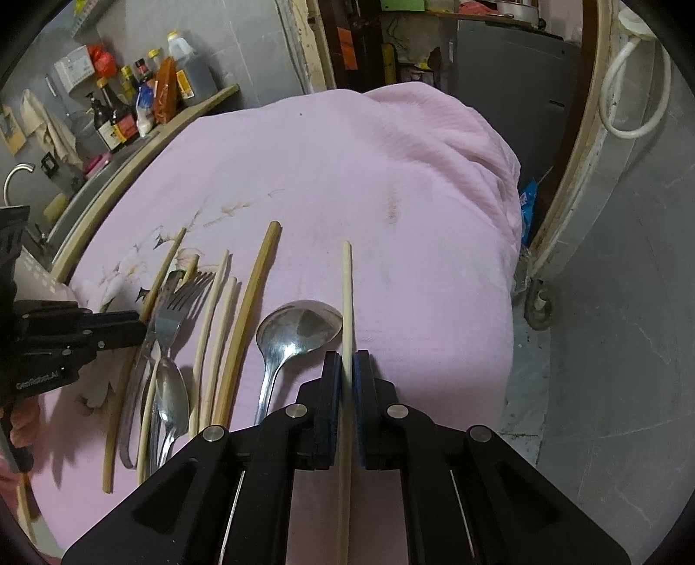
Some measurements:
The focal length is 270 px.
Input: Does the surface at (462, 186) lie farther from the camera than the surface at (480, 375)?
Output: yes
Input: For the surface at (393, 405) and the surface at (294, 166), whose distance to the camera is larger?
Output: the surface at (294, 166)
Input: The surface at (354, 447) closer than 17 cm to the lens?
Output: yes
